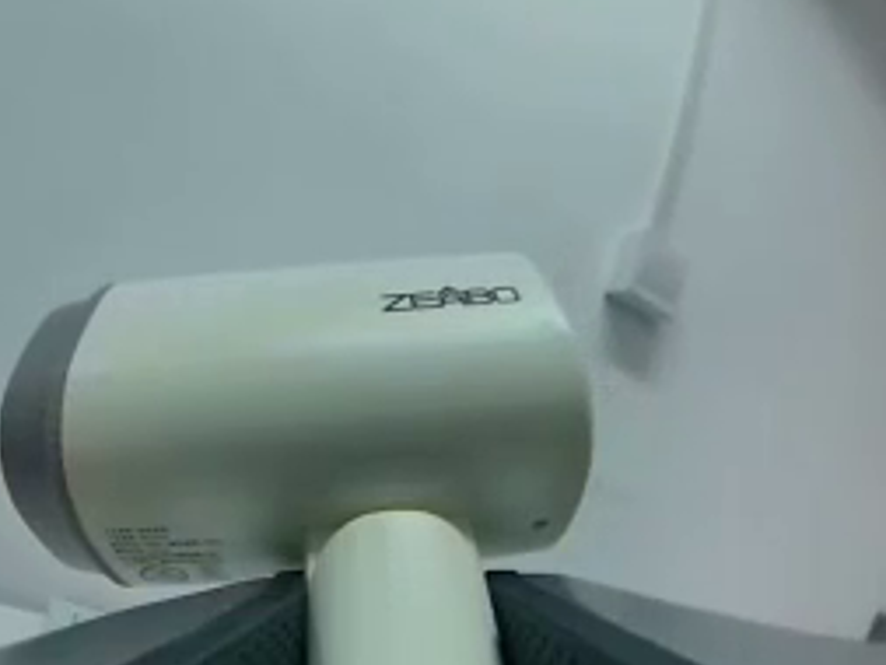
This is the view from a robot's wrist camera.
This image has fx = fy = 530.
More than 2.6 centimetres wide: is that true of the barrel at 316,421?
yes

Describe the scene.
A pale, off-white hair dryer with a dark grey end is held upright by its handle between dark gripper fingers. Behind it is a plain, light grey-white surface. A blurry white plug or connector on a cable is at the upper right.

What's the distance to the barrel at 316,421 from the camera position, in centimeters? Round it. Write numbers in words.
nine centimetres

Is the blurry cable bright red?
No, it's white.

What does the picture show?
A gripper holding a pale hair dryer in front of a light, plain background with a blurry white cable.

